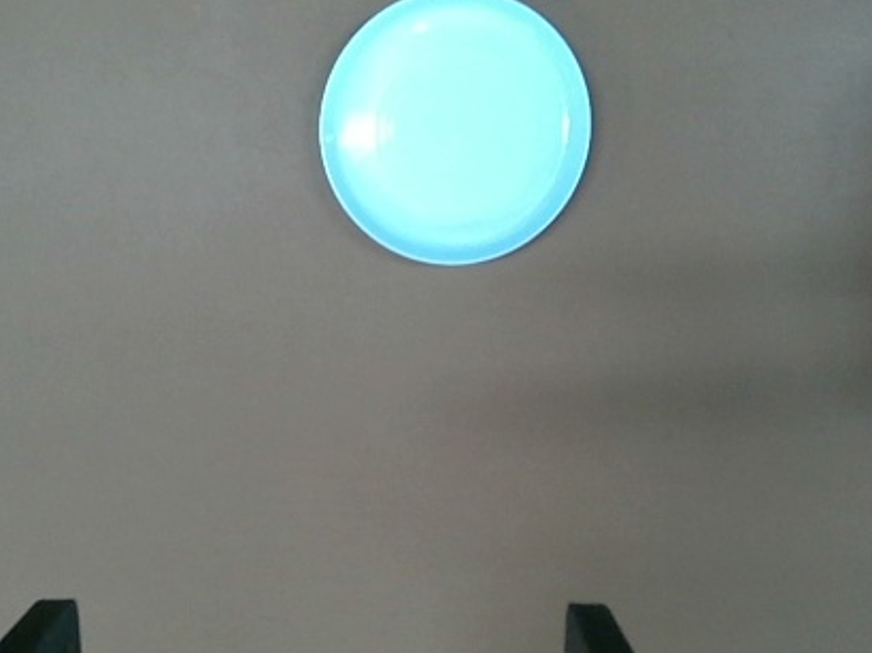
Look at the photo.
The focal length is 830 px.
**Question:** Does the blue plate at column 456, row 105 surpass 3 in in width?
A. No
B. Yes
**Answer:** B.

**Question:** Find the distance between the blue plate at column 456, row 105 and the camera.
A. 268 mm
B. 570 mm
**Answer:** B.

